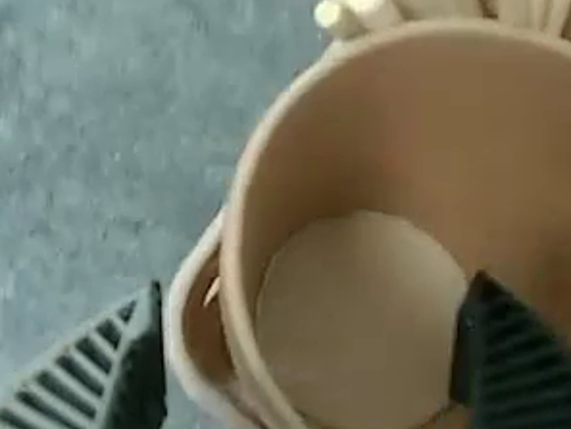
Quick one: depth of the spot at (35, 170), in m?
0.299 m.
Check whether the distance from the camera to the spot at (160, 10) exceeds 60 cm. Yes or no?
No.
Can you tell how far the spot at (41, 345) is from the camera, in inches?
11.5 in.
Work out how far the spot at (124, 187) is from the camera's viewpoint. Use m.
0.298 m.
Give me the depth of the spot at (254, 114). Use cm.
30.4 cm.
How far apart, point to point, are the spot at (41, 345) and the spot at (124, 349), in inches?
7.6 in.
